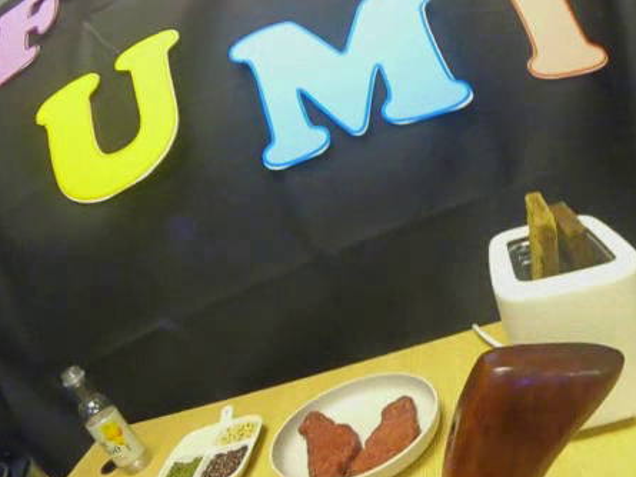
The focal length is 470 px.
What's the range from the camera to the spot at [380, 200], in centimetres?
78.7cm

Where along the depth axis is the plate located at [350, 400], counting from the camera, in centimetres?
54.6cm

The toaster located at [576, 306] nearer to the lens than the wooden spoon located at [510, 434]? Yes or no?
No

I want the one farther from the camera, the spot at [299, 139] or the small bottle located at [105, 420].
The spot at [299, 139]

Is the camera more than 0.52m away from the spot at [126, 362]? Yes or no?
Yes

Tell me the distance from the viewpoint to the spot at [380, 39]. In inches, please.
30.1in

